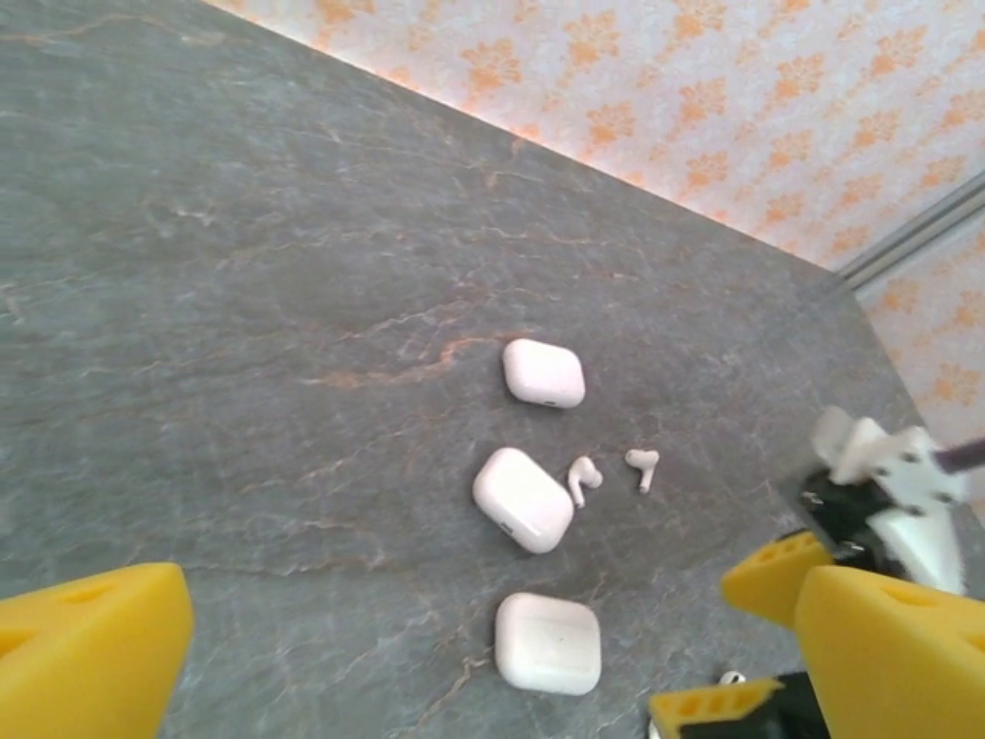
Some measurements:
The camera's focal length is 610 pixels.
Question: Jaw opening for the white charging case near (514,491)?
Answer: 2 inches

Question: How far does the camera sit from the white charging case near (514,491)?
Answer: Looks like 13 inches.

Question: What's the distance to the white earbud near (644,461) from the camera position?
Answer: Estimated at 16 inches.

Question: I'd like the distance from the camera to the cream charging case near (548,638).
Answer: The depth is 12 inches.

Question: Now find how far the cream charging case near (548,638) is from the white earbud near (644,461).
Answer: Roughly 6 inches.

